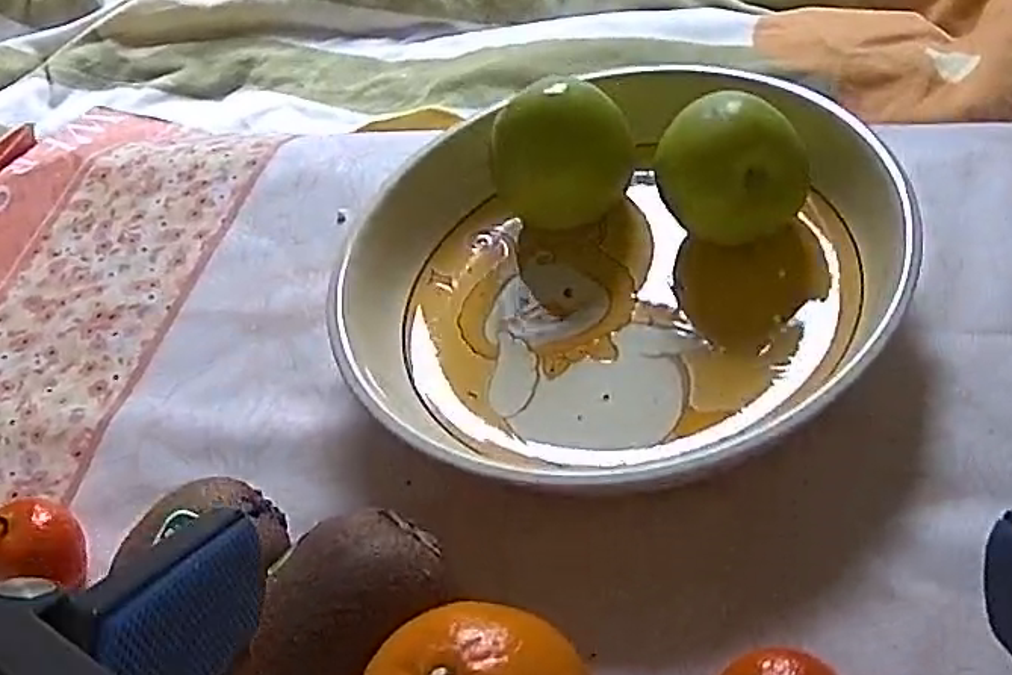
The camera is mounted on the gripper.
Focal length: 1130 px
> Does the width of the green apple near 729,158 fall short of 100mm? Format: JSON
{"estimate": true}
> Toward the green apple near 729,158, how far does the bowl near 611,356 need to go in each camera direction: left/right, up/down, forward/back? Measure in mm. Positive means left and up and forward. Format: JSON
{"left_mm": -40, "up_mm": 67, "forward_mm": -1}
